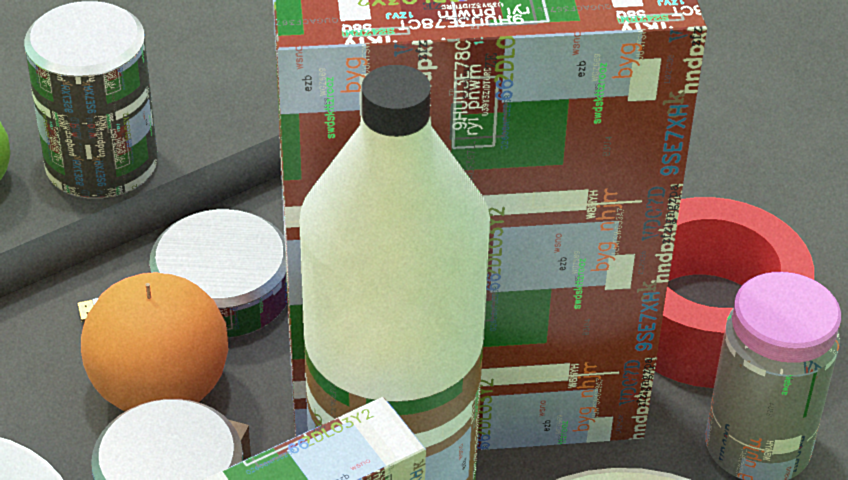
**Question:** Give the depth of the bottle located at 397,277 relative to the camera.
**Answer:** 822 millimeters

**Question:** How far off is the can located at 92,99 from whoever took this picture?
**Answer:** 1141 millimeters

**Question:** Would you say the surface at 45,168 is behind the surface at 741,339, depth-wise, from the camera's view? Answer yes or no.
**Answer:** yes

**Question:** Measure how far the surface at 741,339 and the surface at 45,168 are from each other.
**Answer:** 486 millimeters

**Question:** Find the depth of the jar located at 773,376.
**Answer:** 975 millimeters

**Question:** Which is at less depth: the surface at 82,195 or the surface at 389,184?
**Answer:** the surface at 389,184

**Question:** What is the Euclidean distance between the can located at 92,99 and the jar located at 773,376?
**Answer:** 451 millimeters

